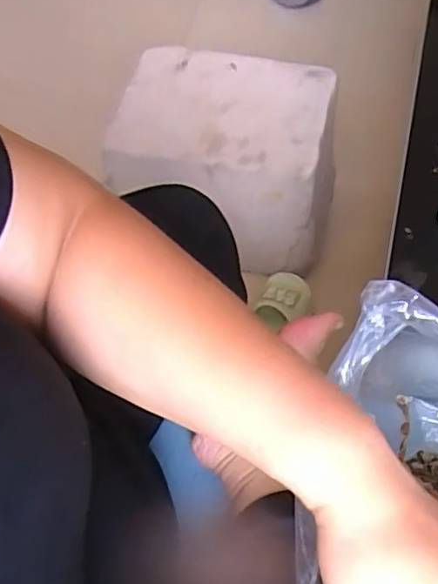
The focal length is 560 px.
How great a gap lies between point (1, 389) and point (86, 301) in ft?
0.27

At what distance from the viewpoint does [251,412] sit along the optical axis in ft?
0.92

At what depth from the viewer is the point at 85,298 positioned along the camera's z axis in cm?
29.9

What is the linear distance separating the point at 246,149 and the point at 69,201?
0.67 meters

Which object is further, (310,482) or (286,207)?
(286,207)

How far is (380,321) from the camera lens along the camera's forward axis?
314 millimetres

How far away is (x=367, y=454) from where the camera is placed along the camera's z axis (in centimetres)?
24.9

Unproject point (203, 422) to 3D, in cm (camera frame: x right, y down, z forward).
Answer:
(-0.7, 7.0, 29.4)

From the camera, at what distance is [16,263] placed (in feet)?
0.95

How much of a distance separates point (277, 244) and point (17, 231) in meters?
0.77

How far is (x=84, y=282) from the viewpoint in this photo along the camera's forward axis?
0.987 ft

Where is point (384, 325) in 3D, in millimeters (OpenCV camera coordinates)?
(96, 20, 320)

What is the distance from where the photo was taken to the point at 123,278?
305 millimetres

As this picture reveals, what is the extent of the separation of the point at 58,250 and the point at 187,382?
87mm

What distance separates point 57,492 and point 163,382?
0.09m

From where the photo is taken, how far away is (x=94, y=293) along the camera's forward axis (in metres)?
0.30

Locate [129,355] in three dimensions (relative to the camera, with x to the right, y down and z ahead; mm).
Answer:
(-44, 35, 302)

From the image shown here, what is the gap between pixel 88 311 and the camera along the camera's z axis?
0.30 m

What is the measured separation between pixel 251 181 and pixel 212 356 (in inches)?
26.03
